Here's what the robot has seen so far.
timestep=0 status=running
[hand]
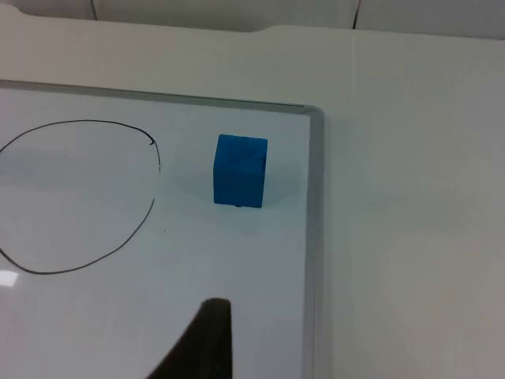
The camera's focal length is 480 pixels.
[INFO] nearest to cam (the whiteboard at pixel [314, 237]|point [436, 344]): point [436, 344]
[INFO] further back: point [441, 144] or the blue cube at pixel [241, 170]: point [441, 144]
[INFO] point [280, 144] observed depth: 54 cm
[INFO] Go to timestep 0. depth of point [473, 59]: 67 cm
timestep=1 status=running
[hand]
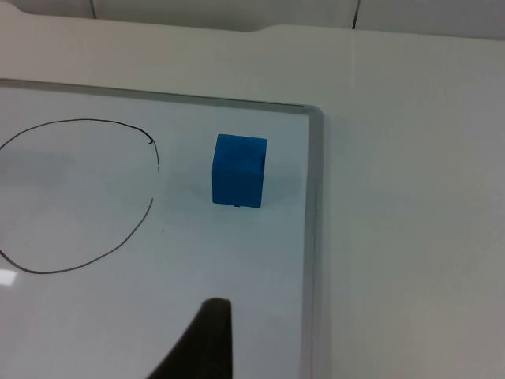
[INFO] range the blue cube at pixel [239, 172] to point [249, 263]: 8 cm
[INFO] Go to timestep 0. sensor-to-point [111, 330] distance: 39 cm
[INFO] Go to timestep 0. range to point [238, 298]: 41 cm
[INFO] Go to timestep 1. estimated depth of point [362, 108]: 59 cm
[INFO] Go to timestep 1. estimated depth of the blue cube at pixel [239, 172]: 44 cm
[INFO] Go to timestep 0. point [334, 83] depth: 62 cm
